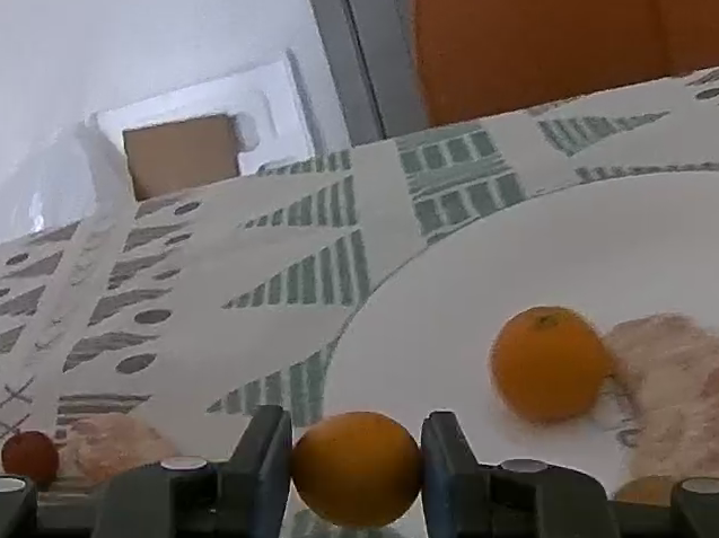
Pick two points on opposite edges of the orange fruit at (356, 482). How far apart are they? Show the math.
True size ≈ 1.8 cm
Edges: (356, 412), (356, 529)
Apparent size = 529 - 412 = 117 px
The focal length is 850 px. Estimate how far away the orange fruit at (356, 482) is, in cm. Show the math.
Depth = focal length · true size / apparent size = 850 · 1.8 / 117 = 13.1 cm
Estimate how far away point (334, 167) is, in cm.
52.8
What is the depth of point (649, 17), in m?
0.747
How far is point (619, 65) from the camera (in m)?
0.739
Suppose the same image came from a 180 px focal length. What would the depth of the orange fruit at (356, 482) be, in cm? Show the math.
Depth = focal length · true size / apparent size = 180 · 1.8 / 117 = 2.8 cm
